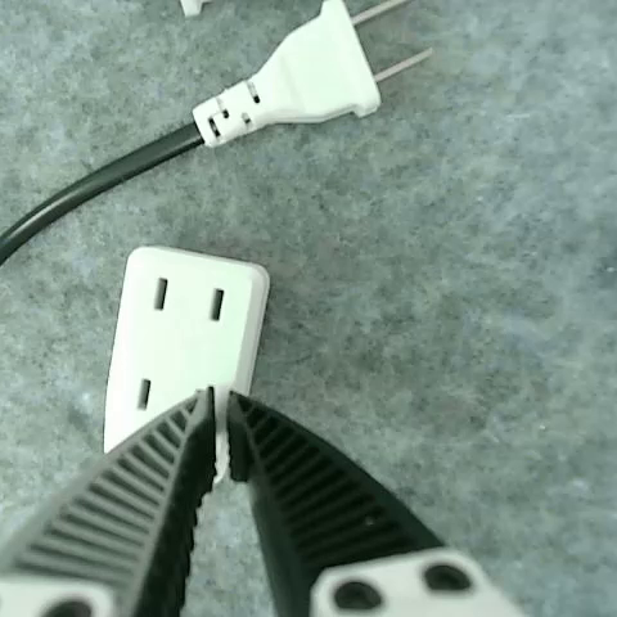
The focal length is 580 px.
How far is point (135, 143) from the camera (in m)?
0.14
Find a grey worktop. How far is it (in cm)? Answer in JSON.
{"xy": [483, 257], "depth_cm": 13.4}
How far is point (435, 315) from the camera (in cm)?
13.6
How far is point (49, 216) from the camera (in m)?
0.14
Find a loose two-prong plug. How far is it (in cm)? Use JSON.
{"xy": [297, 84], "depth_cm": 12.4}
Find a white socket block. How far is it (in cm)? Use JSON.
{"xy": [189, 334], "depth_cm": 12.2}
